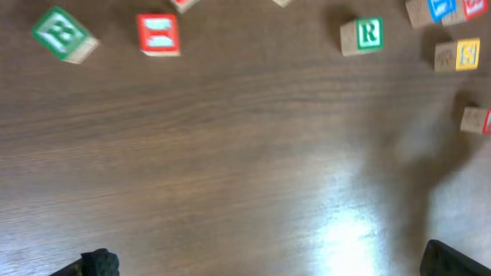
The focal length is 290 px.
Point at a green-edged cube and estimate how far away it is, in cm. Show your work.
Position in the image: (58, 31)
Edges: (51, 51), (78, 22)
Apparent size = √((78 - 51)² + (51 - 22)²) = 40 px
Real size ≈ 3.1 cm
Distance = focal length · real size / apparent size = 290 · 3.1 / 40 = 22.5 cm
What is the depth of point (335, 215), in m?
0.366
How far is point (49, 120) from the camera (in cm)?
26.6
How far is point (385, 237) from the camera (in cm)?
39.3
